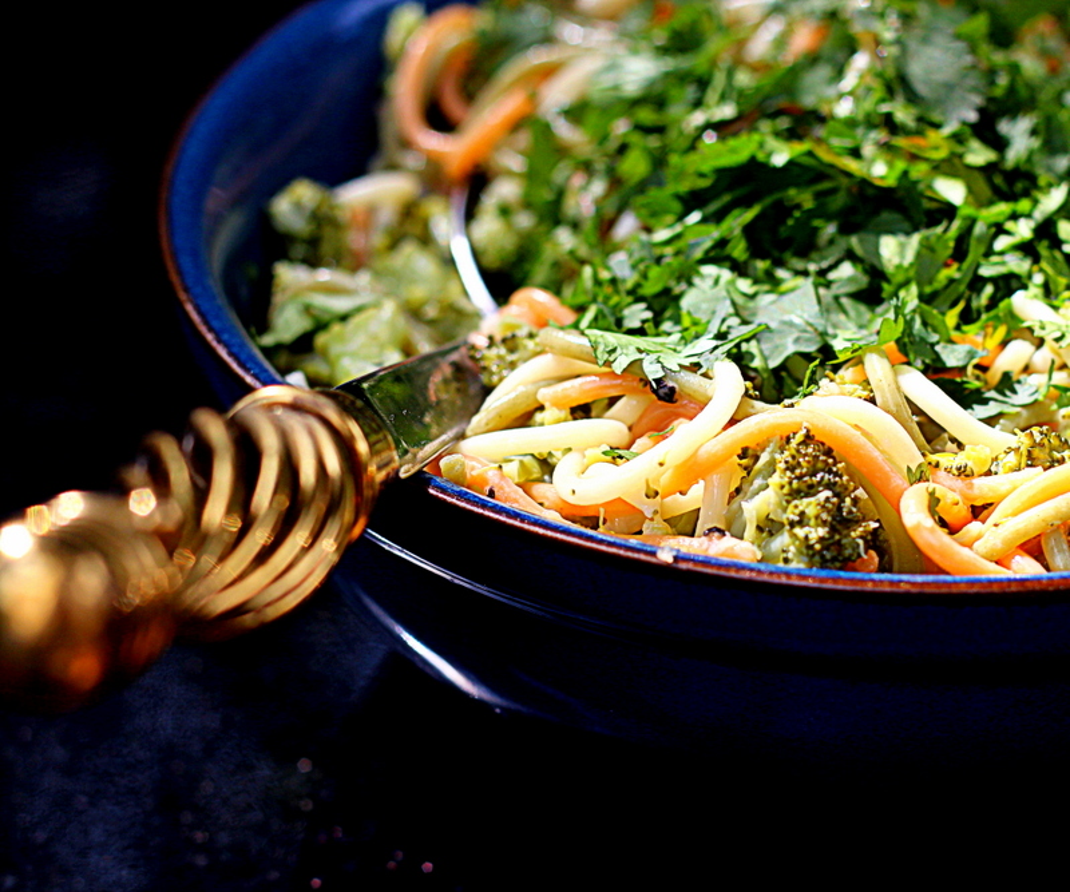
measured depth of the fresh cilantro leaf at (991, 396) (centimeters)	27
camera-nearest of pixel (815, 322) and the chopped broccoli piece at (801, 506)	chopped broccoli piece at (801, 506)
further back: pixel (68, 593) or pixel (591, 371)	pixel (591, 371)
